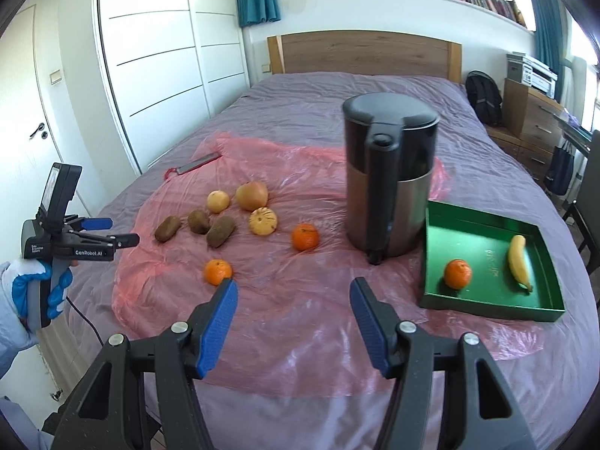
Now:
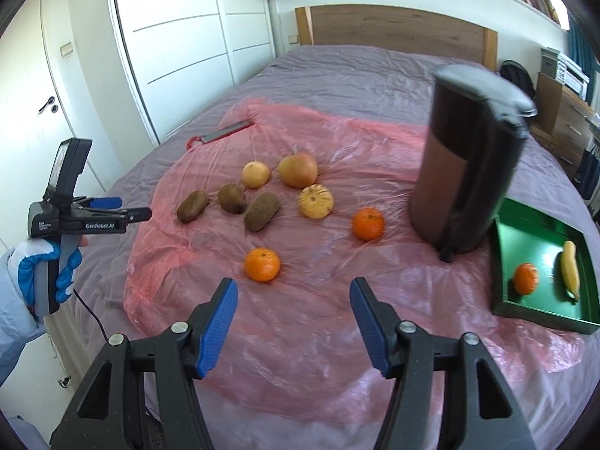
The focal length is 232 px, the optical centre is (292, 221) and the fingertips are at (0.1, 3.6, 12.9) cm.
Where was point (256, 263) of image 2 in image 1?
[211, 271]
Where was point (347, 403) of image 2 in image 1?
[277, 376]
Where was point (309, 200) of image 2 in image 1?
[257, 220]
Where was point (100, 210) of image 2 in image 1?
[89, 235]
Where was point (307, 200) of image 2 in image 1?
[255, 220]
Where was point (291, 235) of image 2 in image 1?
[243, 249]
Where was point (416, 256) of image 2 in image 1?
[344, 261]
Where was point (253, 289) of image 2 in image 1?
[210, 290]
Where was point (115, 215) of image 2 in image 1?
[103, 244]
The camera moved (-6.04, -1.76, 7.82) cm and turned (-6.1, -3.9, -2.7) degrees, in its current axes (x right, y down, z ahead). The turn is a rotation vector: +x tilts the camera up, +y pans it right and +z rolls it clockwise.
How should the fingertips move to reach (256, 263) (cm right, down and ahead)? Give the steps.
In image 1: (211, 271)
Lens distortion: too large to triangulate
Estimated depth ≈ 28.3 cm
Right of the camera ≈ -4.6 cm
Down from the camera ≈ 5.3 cm
From the fingertips = (right, down, depth) - fingertips = (-4.6, 5.3, 28.3) - (0.1, 3.6, 12.9) = (-4.7, 1.7, 15.4) cm
Between the fingers? no
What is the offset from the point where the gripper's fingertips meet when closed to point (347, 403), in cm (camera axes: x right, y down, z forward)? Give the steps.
In image 1: (277, 376)
Lens distortion: too large to triangulate
Estimated depth ≈ 16.5 cm
Right of the camera ≈ 5.2 cm
Down from the camera ≈ 17.3 cm
From the fingertips = (right, down, depth) - fingertips = (5.2, 17.3, 16.5) - (0.1, 3.6, 12.9) = (5.1, 13.7, 3.6) cm
Between the fingers? no
